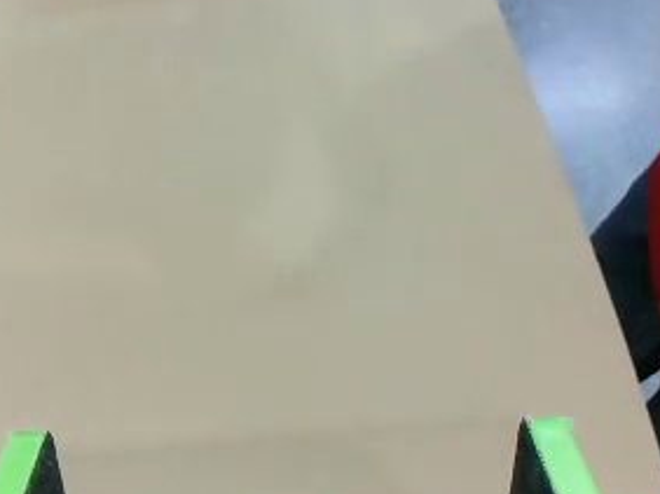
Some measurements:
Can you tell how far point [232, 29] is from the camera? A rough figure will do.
Estimated at 65 cm.

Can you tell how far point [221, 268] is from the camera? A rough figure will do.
Estimated at 54 cm.

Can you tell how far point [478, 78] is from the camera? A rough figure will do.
Estimated at 65 cm.

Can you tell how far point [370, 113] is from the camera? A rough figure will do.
Estimated at 62 cm.

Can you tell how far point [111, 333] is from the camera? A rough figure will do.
Estimated at 51 cm.

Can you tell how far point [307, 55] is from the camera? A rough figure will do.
Estimated at 64 cm.

